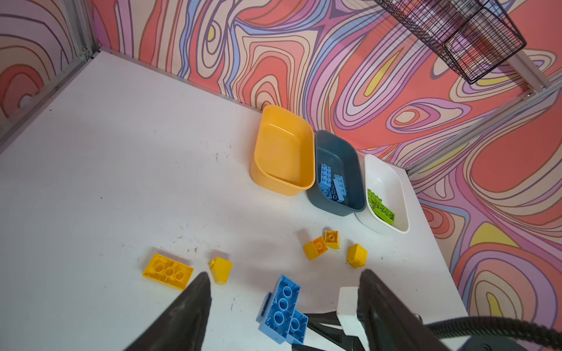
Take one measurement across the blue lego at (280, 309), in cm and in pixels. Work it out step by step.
Physical size: about 3.8 cm
Opposite edges: (265, 302), (293, 315)
Apparent size = sqrt((293 - 265)^2 + (315 - 302)^2) = 31 px
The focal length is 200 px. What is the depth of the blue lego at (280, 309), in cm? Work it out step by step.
Distance = focal length * physical size / apparent size = 200 * 3.8 / 31 = 24.5 cm
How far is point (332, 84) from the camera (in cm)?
61.4
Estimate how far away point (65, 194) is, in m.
0.312
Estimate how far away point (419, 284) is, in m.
0.566
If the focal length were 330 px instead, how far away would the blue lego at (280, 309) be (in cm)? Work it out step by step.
Distance = focal length * physical size / apparent size = 330 * 3.8 / 31 = 40.5 cm
